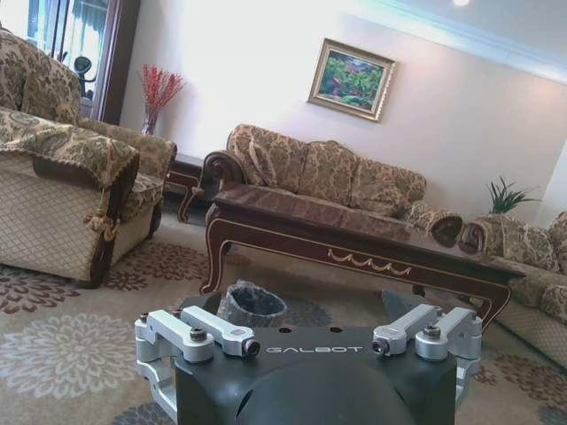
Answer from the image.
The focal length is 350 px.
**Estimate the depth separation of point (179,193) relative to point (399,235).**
approximately 5.1 feet

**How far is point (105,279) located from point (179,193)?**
approximately 6.4 feet

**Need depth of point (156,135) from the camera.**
approximately 11.6 feet

